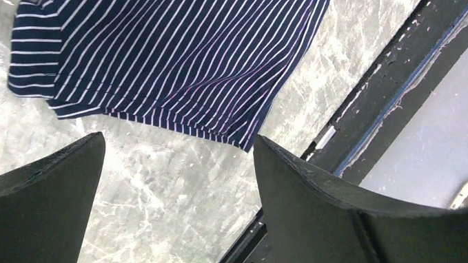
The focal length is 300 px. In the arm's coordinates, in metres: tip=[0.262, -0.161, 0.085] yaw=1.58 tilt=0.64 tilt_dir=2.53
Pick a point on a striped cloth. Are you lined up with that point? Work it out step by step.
Striped cloth: pixel (163, 42)
Spot straight below the gripper: (140, 94)
Gap right in the picture: about 0.018 m
Gap up in the picture: about 0.036 m
Picture right, in the arm's axes = (cos(yaw), sin(yaw)) = (cos(1.58), sin(1.58)) = (-0.009, 1.000)
Picture up, in the arm's axes = (-sin(yaw), cos(yaw)) = (-1.000, -0.009)
Move = gap right * picture right + gap up * picture up = 0.018 * (-0.009, 1.000) + 0.036 * (-1.000, -0.009) = (-0.036, 0.018) m
New position = tip + move = (0.262, -0.161) + (-0.036, 0.018) = (0.226, -0.143) m
Length of the move = sqrt((-0.036)^2 + 0.018^2) = 0.040 m
Lined up (within 0.02 m)? 0.040 >= 0.02, so no
